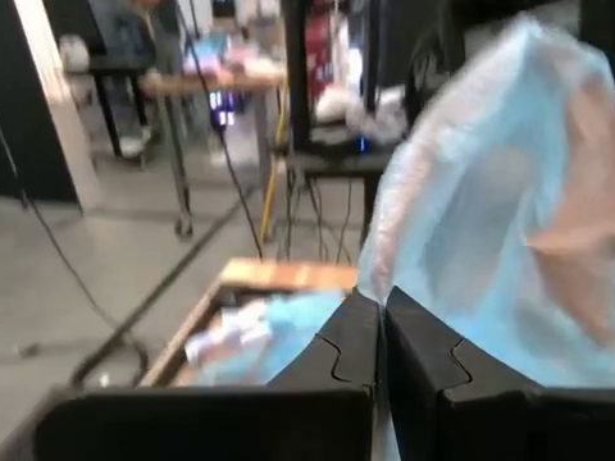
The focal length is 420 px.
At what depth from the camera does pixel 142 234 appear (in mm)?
3074

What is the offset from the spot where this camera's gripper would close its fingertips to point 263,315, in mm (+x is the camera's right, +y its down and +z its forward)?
(-80, 98, 473)

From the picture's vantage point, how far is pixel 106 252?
2886mm

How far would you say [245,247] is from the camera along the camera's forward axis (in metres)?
2.805

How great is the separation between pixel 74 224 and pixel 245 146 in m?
1.465

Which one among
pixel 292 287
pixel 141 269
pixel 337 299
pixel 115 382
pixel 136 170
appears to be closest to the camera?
pixel 337 299

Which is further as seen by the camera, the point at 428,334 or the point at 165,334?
the point at 165,334

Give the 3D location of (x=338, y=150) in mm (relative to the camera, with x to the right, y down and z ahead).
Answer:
(80, -199, 1036)

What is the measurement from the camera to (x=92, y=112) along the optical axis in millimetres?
4066

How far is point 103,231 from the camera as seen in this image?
125.49 inches

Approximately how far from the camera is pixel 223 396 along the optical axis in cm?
3.5

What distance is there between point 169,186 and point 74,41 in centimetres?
140.5

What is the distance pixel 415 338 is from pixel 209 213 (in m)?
3.348

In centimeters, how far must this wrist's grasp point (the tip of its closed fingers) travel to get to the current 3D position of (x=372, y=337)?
3.5

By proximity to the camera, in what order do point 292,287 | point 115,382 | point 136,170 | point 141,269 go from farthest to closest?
point 136,170 > point 141,269 > point 115,382 > point 292,287

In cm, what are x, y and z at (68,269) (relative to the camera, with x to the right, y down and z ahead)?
(-149.0, 24.6, 273.1)

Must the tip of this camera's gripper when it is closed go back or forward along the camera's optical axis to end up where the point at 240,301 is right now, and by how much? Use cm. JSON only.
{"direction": "forward", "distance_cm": 70.1}

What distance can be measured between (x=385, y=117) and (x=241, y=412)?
3.441 ft

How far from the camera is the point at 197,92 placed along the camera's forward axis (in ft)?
8.405

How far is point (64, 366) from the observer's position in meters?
1.952

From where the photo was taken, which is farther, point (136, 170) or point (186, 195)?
point (136, 170)

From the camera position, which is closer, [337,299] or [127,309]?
[337,299]

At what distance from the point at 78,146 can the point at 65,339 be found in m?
1.966

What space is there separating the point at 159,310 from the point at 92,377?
0.472 meters

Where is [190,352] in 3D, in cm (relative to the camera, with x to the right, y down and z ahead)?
(-18.2, 19.2, 66.7)

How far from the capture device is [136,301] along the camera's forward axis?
2.356 m

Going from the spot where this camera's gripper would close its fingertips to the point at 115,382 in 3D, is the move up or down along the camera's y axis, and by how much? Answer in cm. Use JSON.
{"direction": "down", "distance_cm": 62.9}
